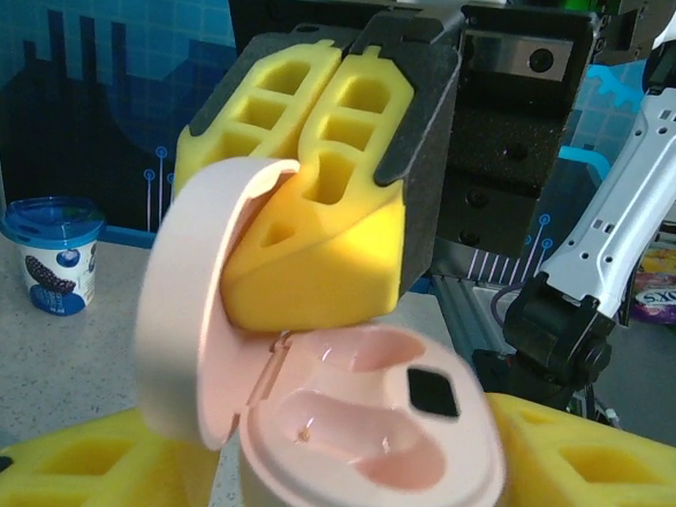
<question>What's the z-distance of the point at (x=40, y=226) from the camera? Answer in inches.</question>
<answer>17.5in</answer>
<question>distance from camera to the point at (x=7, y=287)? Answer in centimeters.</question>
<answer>52.2cm</answer>
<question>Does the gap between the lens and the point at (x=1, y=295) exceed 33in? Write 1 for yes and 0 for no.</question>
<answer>0</answer>
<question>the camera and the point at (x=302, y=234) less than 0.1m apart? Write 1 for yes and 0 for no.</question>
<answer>1</answer>
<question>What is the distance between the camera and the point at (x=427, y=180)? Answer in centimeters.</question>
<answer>9.4cm</answer>
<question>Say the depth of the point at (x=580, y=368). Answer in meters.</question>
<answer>0.381m</answer>
